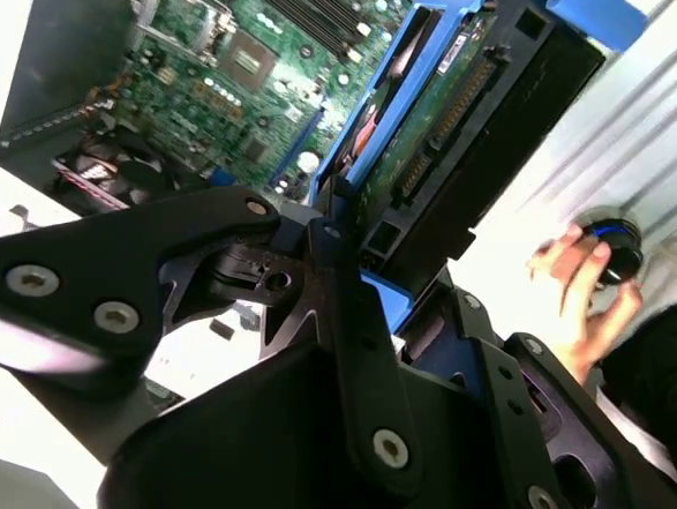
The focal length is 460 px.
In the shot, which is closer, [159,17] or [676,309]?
[159,17]

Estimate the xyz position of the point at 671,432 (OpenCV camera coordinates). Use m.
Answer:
(0.516, 0.275, 0.689)

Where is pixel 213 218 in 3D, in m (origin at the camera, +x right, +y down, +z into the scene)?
(-0.027, -0.008, 0.099)

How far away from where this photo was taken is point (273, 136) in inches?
16.95

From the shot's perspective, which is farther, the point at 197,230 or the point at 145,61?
the point at 145,61

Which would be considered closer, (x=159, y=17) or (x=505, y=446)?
(x=505, y=446)

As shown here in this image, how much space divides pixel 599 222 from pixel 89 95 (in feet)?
1.563

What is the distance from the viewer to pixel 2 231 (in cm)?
53.7

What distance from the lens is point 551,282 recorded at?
429 millimetres

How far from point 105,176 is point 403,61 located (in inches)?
10.67

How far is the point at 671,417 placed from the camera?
68.9 cm

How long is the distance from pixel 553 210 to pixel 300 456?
0.449 m

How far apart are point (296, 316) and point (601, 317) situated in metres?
0.440

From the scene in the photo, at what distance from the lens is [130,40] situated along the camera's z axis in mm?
400

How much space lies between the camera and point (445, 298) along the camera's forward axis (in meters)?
0.132

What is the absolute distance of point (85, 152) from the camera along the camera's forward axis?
1.131ft

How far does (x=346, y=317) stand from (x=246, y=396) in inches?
0.98

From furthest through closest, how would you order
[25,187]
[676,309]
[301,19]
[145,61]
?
[676,309] → [145,61] → [301,19] → [25,187]

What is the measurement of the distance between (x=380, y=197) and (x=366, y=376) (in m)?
0.067

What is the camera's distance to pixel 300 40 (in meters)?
0.386

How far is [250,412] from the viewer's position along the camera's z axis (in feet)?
0.226

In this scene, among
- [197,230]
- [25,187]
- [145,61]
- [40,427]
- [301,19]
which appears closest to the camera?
[40,427]

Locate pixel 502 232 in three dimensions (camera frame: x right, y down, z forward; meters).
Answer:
(0.170, -0.023, 0.470)
